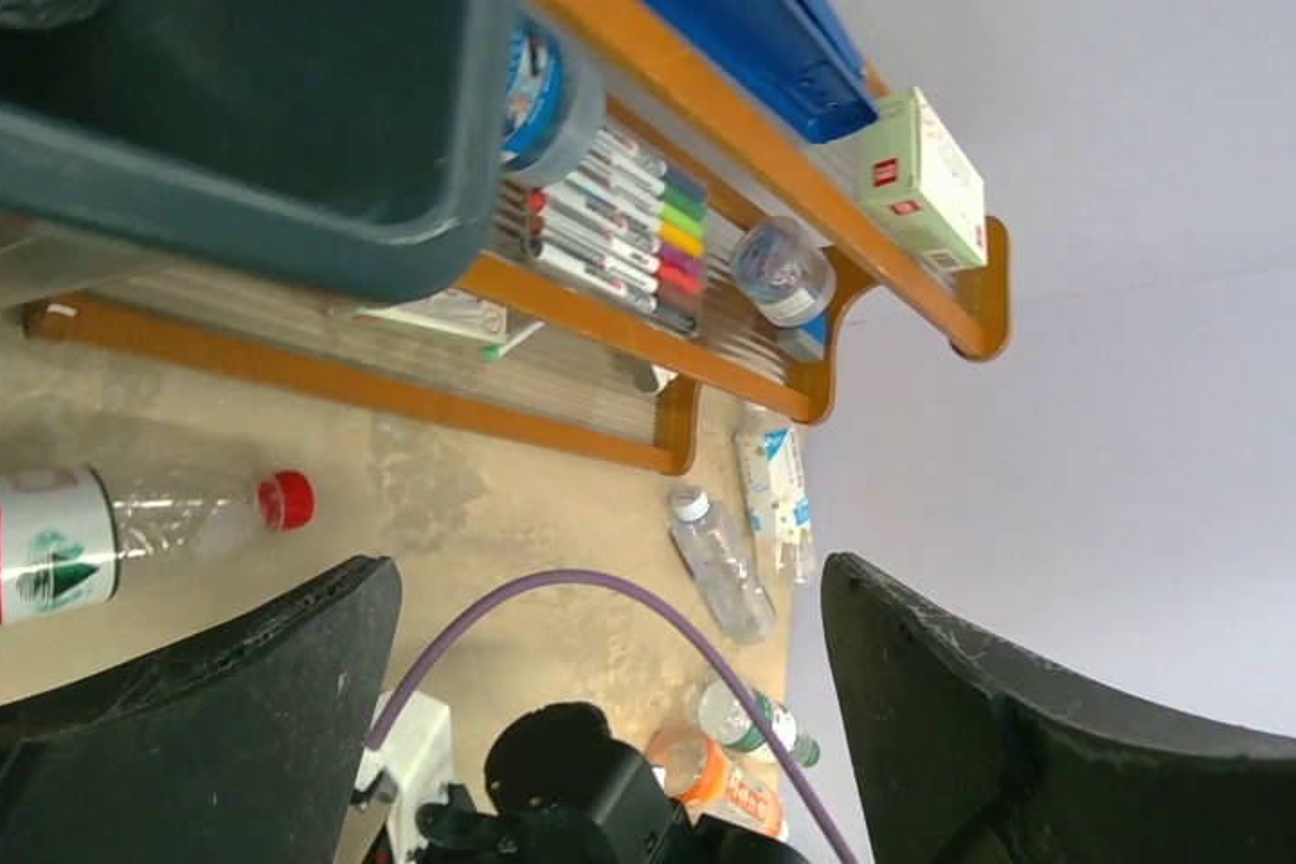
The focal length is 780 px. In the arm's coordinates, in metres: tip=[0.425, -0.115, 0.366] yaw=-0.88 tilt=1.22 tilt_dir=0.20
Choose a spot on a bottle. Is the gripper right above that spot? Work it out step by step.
Bottle: pixel (2, 548)
Where the gripper would land: (84, 548)
Gap right in the picture ≈ -0.027 m
Gap up in the picture ≈ 0.000 m
Picture right, in the arm's axes = (cos(yaw), sin(yaw)) = (cos(-0.88), sin(-0.88)) = (0.637, -0.771)
Picture up, in the arm's axes = (-sin(yaw), cos(yaw)) = (0.771, 0.637)
Move = gap right × picture right + gap up × picture up = -0.027 × (0.637, -0.771) + 0.000 × (0.771, 0.637) = (-0.017, 0.021) m
Target = tip + move = (0.425, -0.115) + (-0.017, 0.021) = (0.408, -0.094) m
Length of the move = √((-0.017)² + 0.021²) = 0.027 m
Lined up (within 0.02 m)? 0.027 ≥ 0.02, so no
